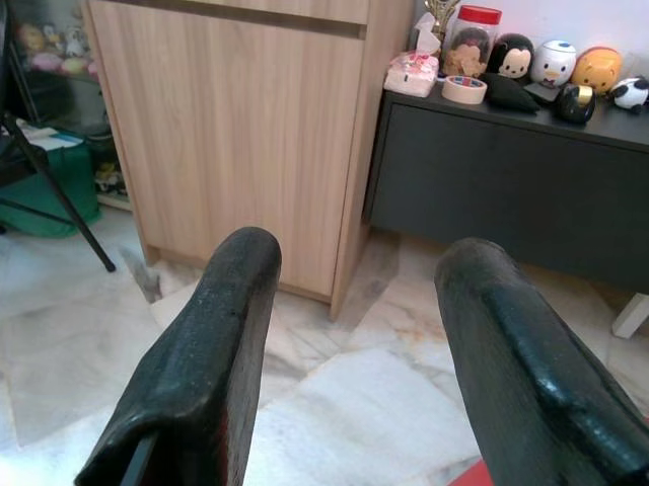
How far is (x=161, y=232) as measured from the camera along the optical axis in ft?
3.624

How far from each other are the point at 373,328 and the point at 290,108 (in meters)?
0.611

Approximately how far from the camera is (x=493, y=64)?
106.4cm

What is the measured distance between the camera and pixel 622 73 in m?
1.081

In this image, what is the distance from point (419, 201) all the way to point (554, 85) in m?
0.462

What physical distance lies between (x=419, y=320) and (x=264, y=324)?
1.098m

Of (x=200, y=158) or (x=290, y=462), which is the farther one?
(x=200, y=158)

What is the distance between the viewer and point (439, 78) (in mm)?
977

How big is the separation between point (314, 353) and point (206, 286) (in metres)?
0.980

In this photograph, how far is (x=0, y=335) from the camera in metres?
0.981

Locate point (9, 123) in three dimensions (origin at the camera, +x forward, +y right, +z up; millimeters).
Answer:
(815, -632, 242)

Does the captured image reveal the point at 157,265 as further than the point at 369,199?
Yes

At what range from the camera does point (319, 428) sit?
871mm

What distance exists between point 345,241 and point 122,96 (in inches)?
23.00

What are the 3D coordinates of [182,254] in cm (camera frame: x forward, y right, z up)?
(114.9, -40.4, -3.1)

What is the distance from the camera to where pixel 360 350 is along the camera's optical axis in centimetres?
104.0

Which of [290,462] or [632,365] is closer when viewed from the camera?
[290,462]

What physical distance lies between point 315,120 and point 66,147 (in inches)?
33.98

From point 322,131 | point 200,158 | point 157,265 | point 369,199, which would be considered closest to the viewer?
point 322,131

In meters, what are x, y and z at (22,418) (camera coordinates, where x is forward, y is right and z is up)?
(0.835, -0.619, -0.357)

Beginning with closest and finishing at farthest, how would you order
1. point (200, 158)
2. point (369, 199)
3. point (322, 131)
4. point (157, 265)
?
point (322, 131) → point (200, 158) → point (369, 199) → point (157, 265)

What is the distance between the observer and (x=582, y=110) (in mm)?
842

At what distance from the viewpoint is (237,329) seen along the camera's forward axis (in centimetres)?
6.5
